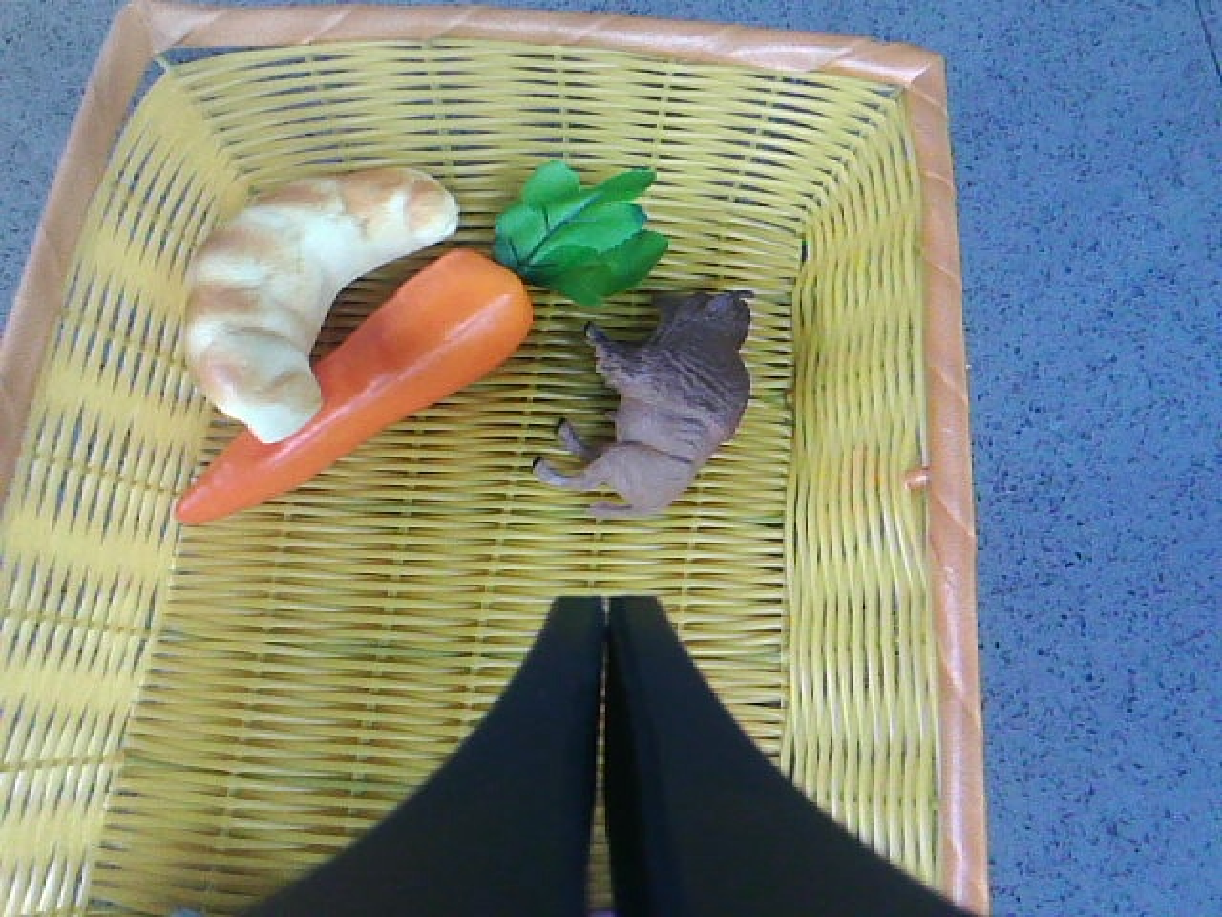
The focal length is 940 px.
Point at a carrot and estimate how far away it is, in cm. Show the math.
Pixel: (461, 316)
Opposite edges: (176, 516), (517, 277)
Span in the image = sqrt((517 - 176)**2 + (516 - 277)**2) = 416 px
Real span ~ 14.3 cm
Depth = focal length * real span / span in the image = 940 * 14.3 / 416 = 32.3 cm
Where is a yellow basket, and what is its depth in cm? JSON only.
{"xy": [226, 692], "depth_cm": 31.9}
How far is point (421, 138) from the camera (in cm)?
35.1
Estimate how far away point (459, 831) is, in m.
0.065
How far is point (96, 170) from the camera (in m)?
0.310
